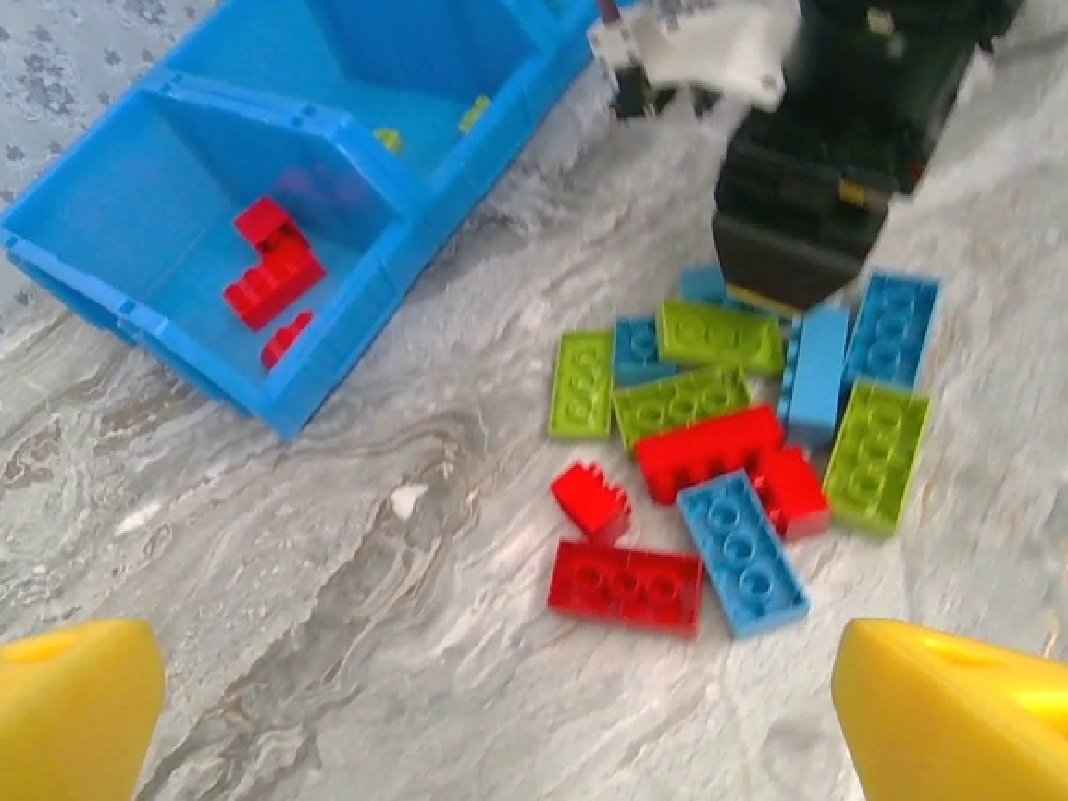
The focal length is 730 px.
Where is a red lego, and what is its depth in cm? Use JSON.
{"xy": [633, 589], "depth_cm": 31.7}
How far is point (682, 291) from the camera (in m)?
0.373
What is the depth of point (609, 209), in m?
0.459
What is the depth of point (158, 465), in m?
0.463
